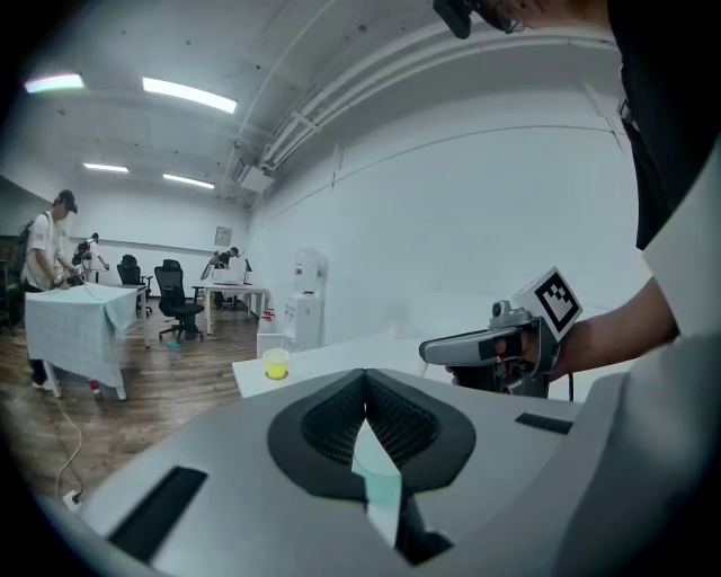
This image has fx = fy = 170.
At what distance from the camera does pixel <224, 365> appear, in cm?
144.7 centimeters
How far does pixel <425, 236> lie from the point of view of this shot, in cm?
104.1 centimeters
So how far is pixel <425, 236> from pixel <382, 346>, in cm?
74.2 centimeters
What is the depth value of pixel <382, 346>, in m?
0.765 meters
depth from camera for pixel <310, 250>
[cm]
161.0 centimeters
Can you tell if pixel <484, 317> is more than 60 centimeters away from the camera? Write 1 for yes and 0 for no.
1
